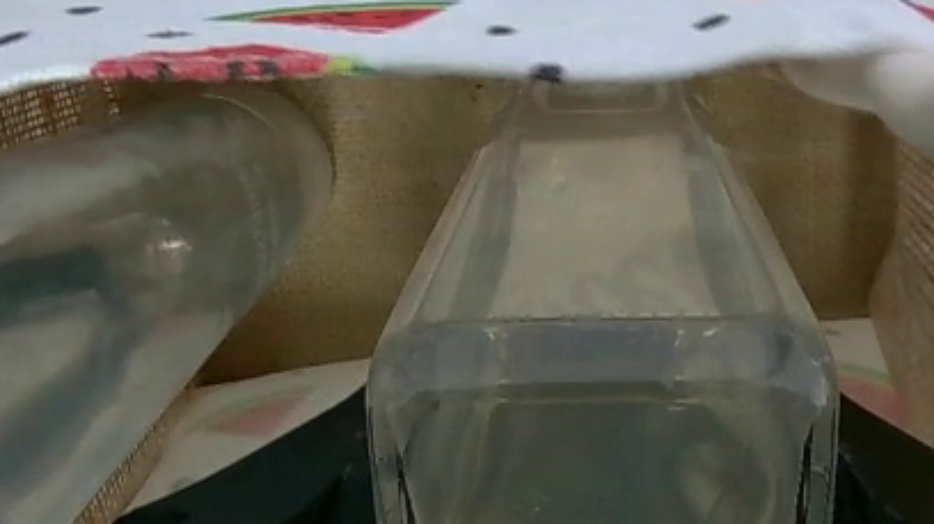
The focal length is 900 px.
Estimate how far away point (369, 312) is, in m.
0.260
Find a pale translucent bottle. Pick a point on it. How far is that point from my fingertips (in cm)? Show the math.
Where the fingertips would meet: at (601, 352), depth ≈ 14.9 cm
Pale translucent bottle: at (607, 394), depth ≈ 8.6 cm
Forward = object depth - fingertip depth = 8.6 - 14.9 = -6.3 cm
Right of the fingertips ≈ 0.0 cm
Down from the fingertips ≈ -0.4 cm
Distance = sqrt(forward^2 + right^2 + down^2) = sqrt((-6.3)^2 + 0.0^2 + (-0.4)^2) = 6.3 cm
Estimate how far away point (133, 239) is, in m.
0.160
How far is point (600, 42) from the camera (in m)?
0.088
